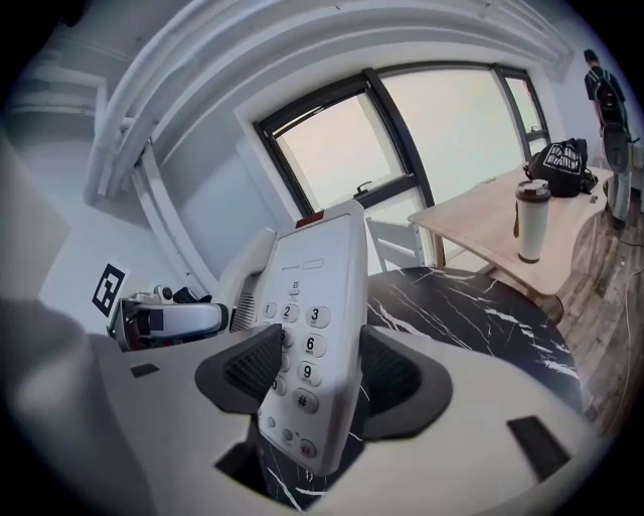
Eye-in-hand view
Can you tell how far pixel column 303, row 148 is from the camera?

100.5 cm

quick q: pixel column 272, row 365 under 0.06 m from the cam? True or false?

False

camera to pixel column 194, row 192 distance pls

81.8 cm

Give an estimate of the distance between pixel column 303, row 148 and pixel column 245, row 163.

48.0 cm

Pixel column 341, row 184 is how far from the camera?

110.0 cm

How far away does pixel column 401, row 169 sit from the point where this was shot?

100.7 cm

